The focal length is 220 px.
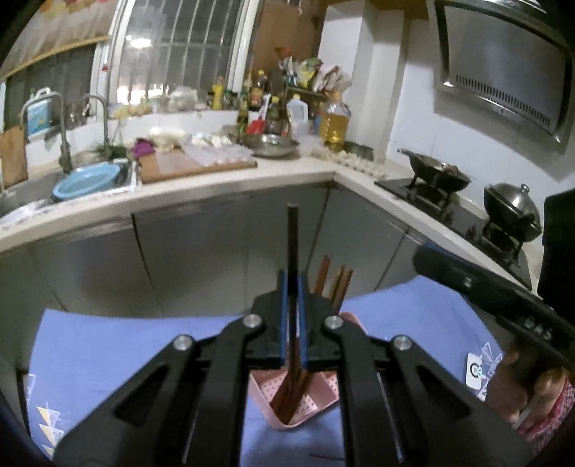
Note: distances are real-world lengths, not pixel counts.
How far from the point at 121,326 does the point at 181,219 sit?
0.360 m

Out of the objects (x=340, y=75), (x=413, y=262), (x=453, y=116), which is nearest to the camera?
(x=413, y=262)

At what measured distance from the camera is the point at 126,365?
229 mm

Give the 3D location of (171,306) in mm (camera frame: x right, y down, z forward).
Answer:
(-452, 299, 712)

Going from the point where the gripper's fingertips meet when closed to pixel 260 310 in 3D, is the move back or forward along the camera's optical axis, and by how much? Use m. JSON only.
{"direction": "back", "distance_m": 0.034}

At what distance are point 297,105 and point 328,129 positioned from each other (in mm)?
198

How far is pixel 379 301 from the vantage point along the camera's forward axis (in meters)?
0.470

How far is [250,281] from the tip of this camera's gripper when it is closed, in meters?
0.849

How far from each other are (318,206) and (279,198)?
22.4 cm

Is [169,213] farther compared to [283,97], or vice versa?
[283,97]

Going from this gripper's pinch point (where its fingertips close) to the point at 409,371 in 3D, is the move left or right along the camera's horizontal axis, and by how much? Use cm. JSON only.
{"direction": "right", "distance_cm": 3.8}

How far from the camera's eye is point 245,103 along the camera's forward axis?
1008 mm

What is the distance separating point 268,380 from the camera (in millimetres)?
279

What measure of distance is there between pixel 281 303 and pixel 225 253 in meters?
0.700

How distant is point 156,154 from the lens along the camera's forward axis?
690mm

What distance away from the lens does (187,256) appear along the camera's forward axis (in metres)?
0.659

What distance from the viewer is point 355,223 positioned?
86.3cm

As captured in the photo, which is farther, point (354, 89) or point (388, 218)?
point (354, 89)

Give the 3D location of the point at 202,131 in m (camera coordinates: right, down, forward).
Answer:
(-0.431, -0.466, 0.945)

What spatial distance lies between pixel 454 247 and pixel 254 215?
0.670m

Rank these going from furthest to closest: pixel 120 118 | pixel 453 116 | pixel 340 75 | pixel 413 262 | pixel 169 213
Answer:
pixel 340 75 → pixel 453 116 → pixel 120 118 → pixel 169 213 → pixel 413 262

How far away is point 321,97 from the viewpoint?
103.3cm

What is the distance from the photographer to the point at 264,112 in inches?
40.04

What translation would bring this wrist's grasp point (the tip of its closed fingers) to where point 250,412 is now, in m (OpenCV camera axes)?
(-0.058, 0.232, 0.101)

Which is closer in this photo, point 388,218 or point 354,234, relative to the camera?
point 388,218

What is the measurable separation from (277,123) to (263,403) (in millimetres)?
1086

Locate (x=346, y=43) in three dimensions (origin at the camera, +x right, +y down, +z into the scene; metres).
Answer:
(0.312, -1.042, 0.905)
